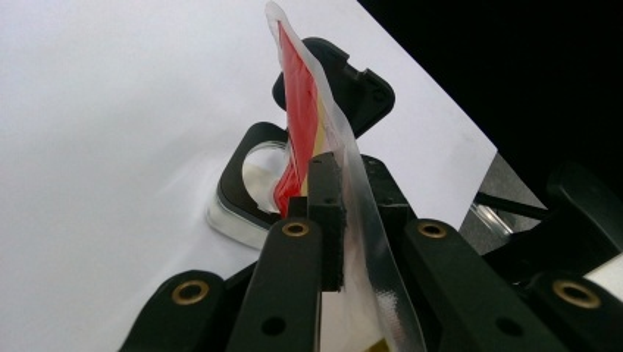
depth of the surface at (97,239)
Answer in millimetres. 241 millimeters.
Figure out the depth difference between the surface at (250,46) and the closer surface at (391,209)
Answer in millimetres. 282 millimeters.
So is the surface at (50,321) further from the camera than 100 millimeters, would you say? Yes.
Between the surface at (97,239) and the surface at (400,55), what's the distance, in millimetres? 440 millimeters.
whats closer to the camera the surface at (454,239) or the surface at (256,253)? The surface at (454,239).
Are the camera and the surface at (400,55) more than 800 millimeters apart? No.
